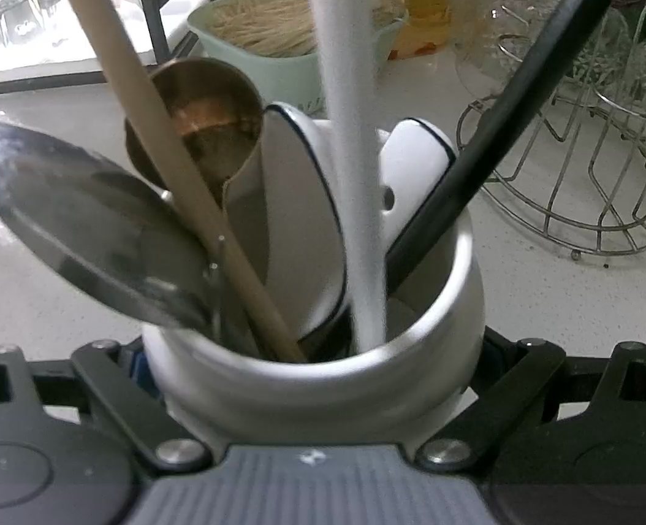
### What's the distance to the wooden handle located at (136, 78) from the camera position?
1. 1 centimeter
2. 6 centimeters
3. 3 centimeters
2

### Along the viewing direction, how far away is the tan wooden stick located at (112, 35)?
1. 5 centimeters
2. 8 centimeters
1

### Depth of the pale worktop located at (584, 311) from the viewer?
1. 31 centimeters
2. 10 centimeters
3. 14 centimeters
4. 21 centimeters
4

